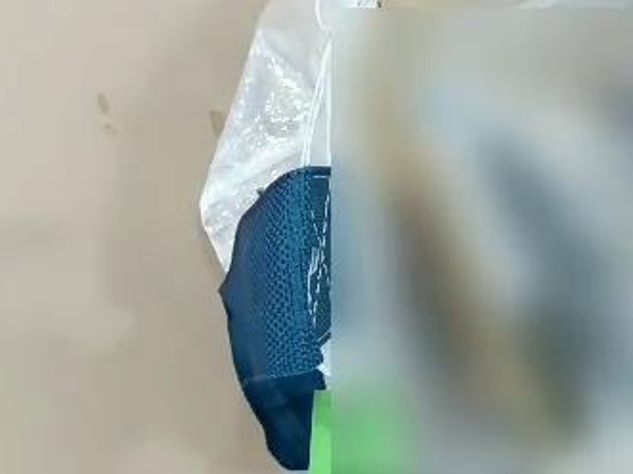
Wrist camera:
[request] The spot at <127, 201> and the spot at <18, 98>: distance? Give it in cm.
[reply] 8.0 cm
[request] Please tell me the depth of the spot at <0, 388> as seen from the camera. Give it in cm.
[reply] 31.7 cm
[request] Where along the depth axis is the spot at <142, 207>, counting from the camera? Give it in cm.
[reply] 34.1 cm
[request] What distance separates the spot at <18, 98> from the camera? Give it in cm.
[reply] 32.9 cm
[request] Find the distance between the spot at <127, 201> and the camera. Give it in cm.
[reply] 33.9 cm
